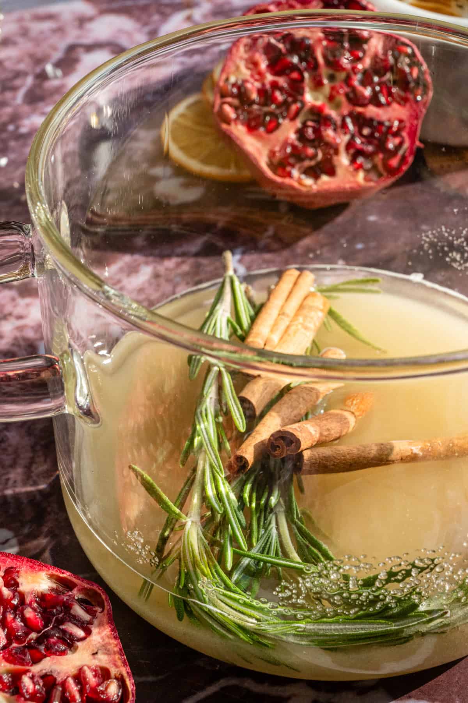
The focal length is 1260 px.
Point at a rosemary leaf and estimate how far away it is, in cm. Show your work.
Position in the image: (272, 559)
Edges: (232, 550), (307, 567)
Apparent size = sqrt((307 - 232)^2 + (567 - 550)^2) = 77 px
Physical size: about 2.2 cm
Distance from the camera = focal length * physical size / apparent size = 1260 * 2.2 / 77 = 36.0 cm
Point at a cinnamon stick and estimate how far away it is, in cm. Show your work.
Position in the image: (277, 421)
Edges: (229, 469), (340, 383)
Apparent size = sqrt((340 - 229)^2 + (469 - 383)^2) = 140 px
Physical size: about 4.0 cm
Distance from the camera = focal length * physical size / apparent size = 1260 * 4.0 / 140 = 36.0 cm
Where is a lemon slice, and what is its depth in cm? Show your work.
Position in the image: (201, 143)
Edges: (171, 110), (236, 182)
Apparent size = sqrt((236 - 171)^2 + (182 - 110)^2) = 97 px
Physical size: about 3.9 cm
Distance from the camera = focal length * physical size / apparent size = 1260 * 3.9 / 97 = 50.7 cm
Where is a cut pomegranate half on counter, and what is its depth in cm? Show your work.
Position in the image: (323, 110)
Edges: (213, 105), (422, 114)
Apparent size = sqrt((422 - 213)^2 + (114 - 105)^2) = 209 px
Physical size: about 8.7 cm
Distance from the camera = focal length * physical size / apparent size = 1260 * 8.7 / 209 = 52.4 cm
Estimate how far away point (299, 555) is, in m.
0.364
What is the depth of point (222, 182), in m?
0.519
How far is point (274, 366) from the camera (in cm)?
32.8
